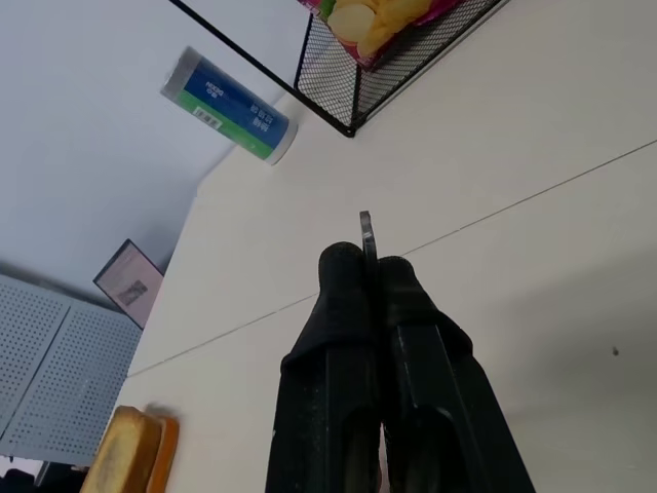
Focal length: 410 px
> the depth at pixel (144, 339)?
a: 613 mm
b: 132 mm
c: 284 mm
a
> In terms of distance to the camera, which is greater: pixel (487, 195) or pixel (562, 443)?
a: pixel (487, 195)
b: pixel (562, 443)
a
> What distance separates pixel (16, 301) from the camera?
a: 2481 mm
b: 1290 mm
b
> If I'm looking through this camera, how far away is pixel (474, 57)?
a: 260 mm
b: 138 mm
a
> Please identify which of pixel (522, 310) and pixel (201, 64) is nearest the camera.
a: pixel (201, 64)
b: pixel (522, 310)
b
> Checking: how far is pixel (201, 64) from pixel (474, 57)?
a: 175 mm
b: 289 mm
b
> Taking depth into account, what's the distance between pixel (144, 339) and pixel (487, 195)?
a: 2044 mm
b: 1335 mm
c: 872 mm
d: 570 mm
d
